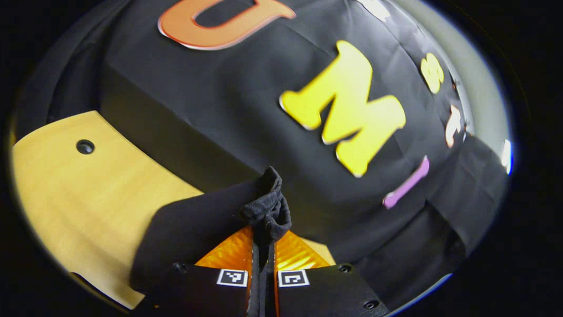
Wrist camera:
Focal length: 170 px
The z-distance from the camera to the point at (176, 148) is 14.3 inches.
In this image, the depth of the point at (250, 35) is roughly 11.1 inches.
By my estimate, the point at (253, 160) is 16.0 inches from the camera.
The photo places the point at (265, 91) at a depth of 13.6 inches.
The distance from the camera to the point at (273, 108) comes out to 14.4 inches.
